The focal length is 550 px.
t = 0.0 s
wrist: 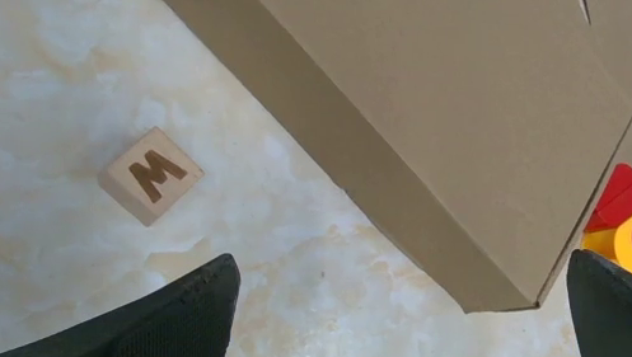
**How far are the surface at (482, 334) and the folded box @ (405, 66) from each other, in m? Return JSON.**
{"answer_m": 0.18}

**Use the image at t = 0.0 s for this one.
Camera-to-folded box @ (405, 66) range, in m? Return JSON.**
{"answer_m": 0.28}

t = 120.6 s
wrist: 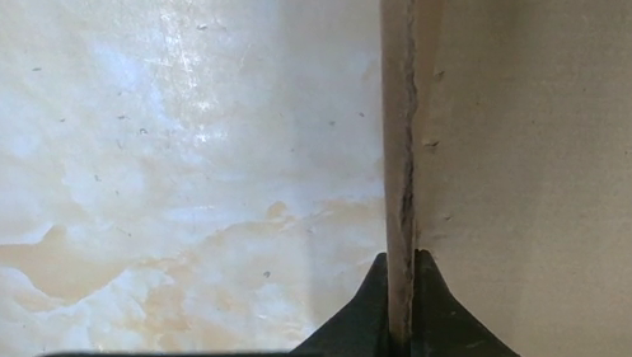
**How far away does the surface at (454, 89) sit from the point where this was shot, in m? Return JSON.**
{"answer_m": 0.13}

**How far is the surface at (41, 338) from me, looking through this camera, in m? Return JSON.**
{"answer_m": 0.22}

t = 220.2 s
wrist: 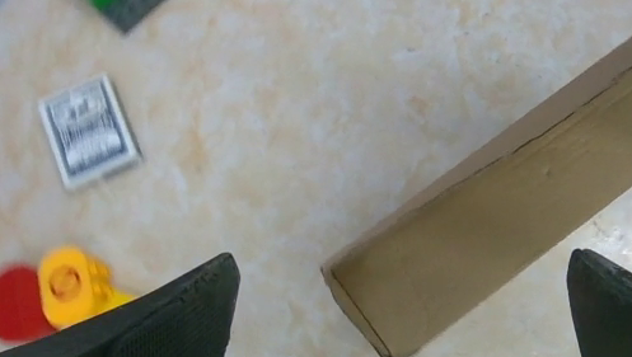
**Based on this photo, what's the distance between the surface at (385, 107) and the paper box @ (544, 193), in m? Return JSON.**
{"answer_m": 0.25}

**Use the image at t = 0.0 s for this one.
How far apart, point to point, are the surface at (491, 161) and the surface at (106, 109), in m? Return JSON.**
{"answer_m": 0.20}

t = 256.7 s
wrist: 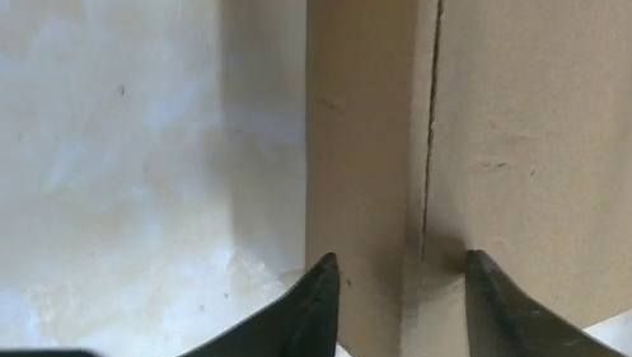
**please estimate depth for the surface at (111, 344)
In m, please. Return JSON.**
{"answer_m": 0.18}

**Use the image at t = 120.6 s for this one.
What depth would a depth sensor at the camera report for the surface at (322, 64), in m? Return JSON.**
{"answer_m": 0.14}

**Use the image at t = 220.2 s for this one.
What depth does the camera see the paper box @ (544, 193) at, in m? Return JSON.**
{"answer_m": 0.27}

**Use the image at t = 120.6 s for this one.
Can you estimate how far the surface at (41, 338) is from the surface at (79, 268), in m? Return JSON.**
{"answer_m": 0.04}

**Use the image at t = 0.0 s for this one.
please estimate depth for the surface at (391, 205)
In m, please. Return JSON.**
{"answer_m": 0.30}

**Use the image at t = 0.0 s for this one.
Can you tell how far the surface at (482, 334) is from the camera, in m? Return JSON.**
{"answer_m": 0.34}

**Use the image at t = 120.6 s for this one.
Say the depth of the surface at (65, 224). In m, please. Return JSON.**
{"answer_m": 0.18}

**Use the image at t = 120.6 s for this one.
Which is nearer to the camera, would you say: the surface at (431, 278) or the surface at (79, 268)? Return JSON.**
{"answer": "surface at (431, 278)"}

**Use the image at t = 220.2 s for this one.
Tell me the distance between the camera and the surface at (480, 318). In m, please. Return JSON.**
{"answer_m": 0.43}

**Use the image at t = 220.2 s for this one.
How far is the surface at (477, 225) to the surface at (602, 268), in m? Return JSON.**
{"answer_m": 0.15}

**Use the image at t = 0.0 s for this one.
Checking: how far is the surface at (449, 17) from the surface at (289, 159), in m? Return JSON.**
{"answer_m": 0.12}

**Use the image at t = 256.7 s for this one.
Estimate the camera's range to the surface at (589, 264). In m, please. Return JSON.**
{"answer_m": 0.17}

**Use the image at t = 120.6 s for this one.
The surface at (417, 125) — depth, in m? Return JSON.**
{"answer_m": 0.14}

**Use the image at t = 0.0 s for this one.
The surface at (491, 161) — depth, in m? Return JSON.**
{"answer_m": 0.29}

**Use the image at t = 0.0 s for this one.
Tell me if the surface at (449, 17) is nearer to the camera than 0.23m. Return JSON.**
{"answer": false}

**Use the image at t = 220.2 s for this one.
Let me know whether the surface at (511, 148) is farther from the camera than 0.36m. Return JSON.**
{"answer": false}

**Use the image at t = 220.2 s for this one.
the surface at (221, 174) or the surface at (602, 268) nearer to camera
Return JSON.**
{"answer": "surface at (602, 268)"}

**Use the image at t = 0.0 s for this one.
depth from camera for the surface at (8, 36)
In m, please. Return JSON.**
{"answer_m": 0.27}

